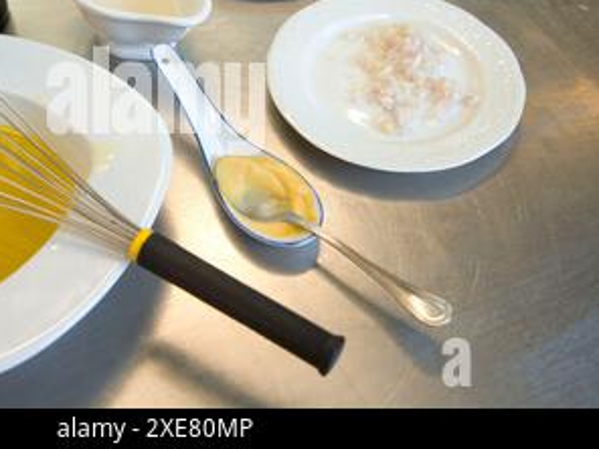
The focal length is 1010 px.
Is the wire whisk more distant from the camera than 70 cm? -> No
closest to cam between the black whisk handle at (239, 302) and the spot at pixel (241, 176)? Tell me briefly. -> Looks like the black whisk handle at (239, 302).
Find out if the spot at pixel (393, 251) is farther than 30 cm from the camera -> Yes
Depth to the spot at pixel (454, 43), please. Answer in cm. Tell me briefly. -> Estimated at 62.4 cm.
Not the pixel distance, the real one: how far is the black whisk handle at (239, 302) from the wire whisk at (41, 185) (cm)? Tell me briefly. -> Close to 12.7 cm.
